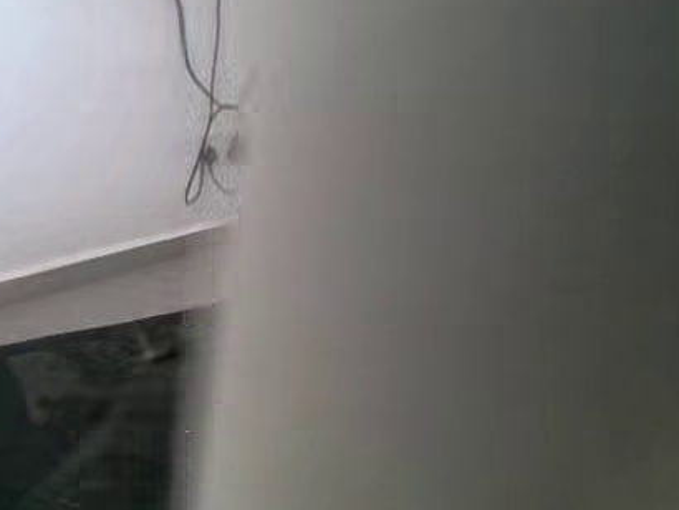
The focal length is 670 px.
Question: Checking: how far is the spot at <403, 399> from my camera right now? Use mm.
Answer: 93

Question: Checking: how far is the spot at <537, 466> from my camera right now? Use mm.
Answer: 86

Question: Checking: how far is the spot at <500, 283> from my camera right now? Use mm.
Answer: 91

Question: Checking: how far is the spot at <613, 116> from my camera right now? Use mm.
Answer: 91

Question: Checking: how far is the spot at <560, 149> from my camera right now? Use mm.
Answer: 92

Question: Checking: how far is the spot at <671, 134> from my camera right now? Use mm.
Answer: 90

